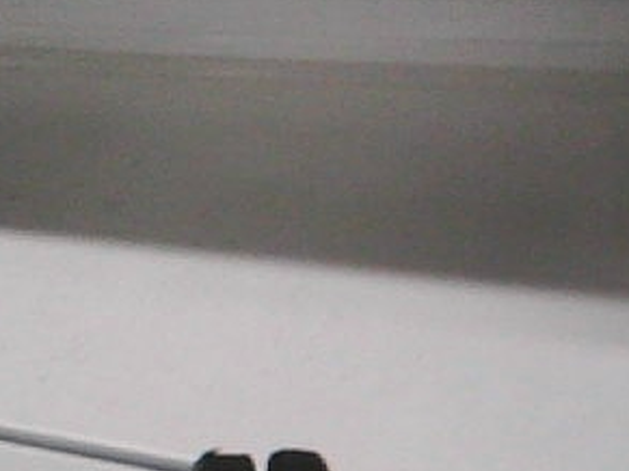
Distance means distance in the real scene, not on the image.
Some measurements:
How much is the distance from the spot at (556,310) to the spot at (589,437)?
8 cm
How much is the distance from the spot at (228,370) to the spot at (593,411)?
17 cm
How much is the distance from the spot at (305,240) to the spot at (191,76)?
21 cm
